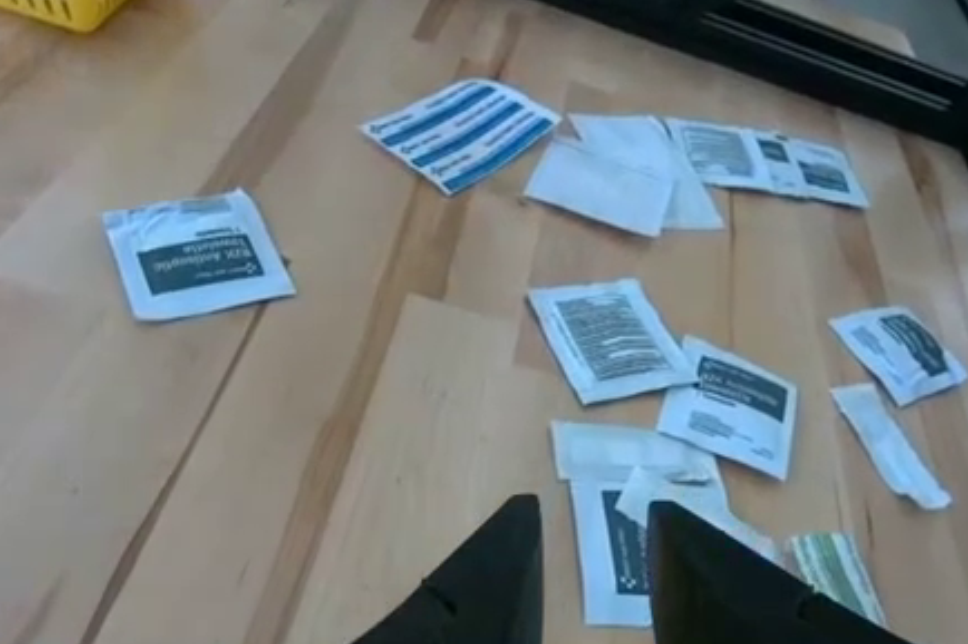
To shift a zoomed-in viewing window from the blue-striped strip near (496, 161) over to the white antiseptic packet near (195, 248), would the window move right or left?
left
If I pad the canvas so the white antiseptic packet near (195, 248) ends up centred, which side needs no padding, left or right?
right
